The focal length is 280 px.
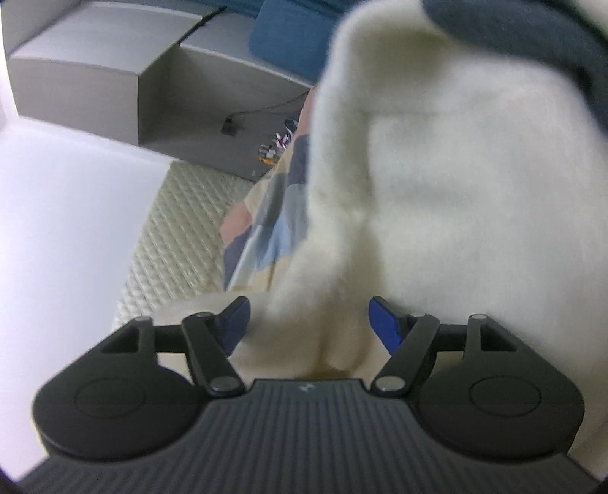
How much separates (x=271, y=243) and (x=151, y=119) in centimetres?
122.2

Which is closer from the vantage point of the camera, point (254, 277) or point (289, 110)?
point (254, 277)

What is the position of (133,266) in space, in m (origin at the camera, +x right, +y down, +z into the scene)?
(-0.756, 0.130, 1.054)

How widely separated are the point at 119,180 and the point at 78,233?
0.38 meters

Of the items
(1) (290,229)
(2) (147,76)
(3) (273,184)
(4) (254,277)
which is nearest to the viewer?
(1) (290,229)

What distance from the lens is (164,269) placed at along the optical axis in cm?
109.6

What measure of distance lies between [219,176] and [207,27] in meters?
1.02

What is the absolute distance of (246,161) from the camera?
5.136 feet

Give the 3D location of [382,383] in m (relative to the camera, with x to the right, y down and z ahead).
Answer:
(0.017, 0.034, 0.057)

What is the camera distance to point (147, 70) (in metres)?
1.01

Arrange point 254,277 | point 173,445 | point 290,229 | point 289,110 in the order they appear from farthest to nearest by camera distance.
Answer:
point 289,110, point 254,277, point 290,229, point 173,445

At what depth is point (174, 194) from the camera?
125.9 cm

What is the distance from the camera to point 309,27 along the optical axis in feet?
3.59

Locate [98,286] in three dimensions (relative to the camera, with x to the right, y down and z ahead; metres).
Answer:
(-0.984, 0.237, 1.043)

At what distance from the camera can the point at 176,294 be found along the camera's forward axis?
3.514ft

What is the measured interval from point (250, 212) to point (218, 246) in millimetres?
369

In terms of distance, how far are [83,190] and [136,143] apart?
414 millimetres

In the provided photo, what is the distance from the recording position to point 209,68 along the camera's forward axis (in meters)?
1.30

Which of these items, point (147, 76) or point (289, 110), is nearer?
point (147, 76)

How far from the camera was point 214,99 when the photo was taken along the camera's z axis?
1.49 m

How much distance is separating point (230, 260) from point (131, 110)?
97.0cm

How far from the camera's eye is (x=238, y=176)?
58.65 inches

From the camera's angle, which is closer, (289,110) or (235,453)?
(235,453)
